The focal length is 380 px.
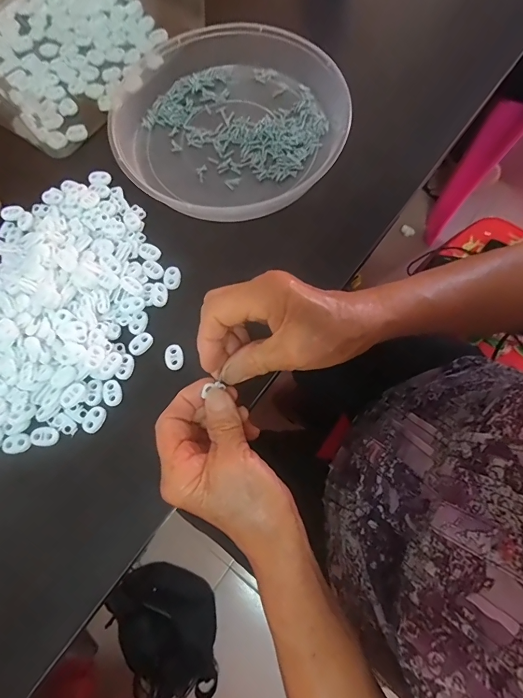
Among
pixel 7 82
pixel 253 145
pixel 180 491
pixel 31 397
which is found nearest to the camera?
pixel 180 491

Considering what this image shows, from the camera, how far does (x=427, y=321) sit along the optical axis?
281 mm

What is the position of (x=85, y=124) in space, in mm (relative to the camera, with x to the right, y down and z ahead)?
(-195, -248, 424)

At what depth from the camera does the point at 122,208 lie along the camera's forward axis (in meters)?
0.385

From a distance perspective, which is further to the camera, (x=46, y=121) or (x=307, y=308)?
(x=46, y=121)

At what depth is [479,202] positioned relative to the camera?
137.4 cm

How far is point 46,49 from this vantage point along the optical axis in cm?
46.1

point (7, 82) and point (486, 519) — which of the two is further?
point (7, 82)

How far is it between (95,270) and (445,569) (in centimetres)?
35.2

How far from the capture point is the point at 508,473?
9.36 inches

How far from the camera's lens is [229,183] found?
1.291 ft

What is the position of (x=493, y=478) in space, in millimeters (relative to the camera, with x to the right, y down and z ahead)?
(148, 83, 245)

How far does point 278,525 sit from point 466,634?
11.4cm

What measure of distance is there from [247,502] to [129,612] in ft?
2.965

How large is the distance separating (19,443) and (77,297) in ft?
0.434

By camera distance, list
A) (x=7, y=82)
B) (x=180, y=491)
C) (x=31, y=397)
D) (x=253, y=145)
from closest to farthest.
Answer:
(x=180, y=491)
(x=31, y=397)
(x=253, y=145)
(x=7, y=82)

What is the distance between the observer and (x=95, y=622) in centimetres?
91.3

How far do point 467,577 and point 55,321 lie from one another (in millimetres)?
355

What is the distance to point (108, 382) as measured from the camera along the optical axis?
329mm

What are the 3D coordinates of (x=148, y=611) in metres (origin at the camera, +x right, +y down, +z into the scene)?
(-0.266, 0.618, 0.902)

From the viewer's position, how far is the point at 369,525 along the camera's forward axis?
1.068 feet

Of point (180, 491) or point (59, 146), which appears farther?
point (59, 146)

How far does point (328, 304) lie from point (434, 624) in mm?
201
